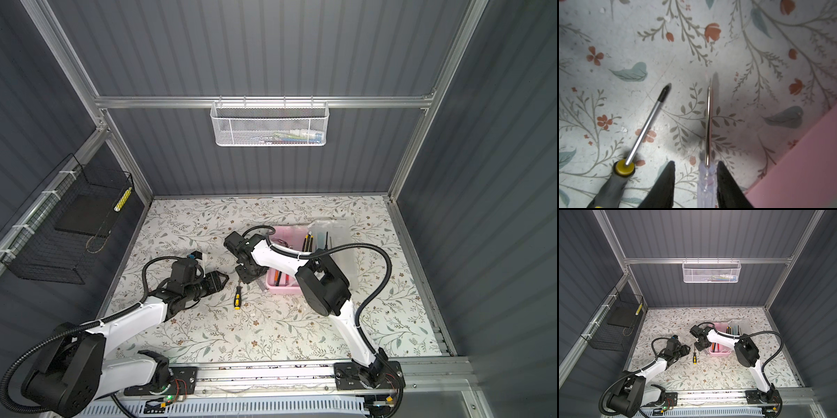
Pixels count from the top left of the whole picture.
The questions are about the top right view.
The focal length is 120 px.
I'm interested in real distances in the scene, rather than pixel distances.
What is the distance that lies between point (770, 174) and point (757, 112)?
0.06 meters

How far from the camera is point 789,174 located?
95mm

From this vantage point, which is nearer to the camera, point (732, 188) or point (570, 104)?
point (732, 188)

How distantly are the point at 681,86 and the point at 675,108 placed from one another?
0.061 ft

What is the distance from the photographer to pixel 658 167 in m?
0.11

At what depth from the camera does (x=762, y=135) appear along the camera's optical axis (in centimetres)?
10.5

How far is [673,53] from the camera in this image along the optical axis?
86 mm

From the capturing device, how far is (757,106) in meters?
0.10

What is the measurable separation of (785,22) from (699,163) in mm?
126

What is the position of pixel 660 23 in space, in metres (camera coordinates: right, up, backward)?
(-0.026, 0.053, -0.080)

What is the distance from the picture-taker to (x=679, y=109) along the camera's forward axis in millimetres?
97

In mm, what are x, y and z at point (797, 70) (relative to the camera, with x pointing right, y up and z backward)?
(77, 25, -91)

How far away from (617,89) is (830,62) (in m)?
0.17

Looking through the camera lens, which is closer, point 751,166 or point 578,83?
point 578,83

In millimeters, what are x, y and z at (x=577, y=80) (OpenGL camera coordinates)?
(-95, 17, -89)

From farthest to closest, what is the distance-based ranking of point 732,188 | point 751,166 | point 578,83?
point 751,166, point 578,83, point 732,188

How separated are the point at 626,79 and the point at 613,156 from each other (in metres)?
0.07

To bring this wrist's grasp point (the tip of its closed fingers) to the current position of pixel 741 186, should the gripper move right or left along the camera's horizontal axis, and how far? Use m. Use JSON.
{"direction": "right", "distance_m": 0.046}

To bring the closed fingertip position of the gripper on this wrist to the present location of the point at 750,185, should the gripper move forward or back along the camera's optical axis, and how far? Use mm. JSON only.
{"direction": "forward", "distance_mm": 24}

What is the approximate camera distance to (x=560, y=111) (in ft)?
0.31

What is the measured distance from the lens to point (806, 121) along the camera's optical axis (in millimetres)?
102

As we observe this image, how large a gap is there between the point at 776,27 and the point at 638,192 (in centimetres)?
18.2

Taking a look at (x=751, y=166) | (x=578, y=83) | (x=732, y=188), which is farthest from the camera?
(x=751, y=166)

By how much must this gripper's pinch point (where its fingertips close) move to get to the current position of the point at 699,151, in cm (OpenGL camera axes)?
(0.4, 0.8, -1.3)

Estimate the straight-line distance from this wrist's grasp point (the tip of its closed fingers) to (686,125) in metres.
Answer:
0.03

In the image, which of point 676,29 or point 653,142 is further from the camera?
point 653,142

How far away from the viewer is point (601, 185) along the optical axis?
11.6cm
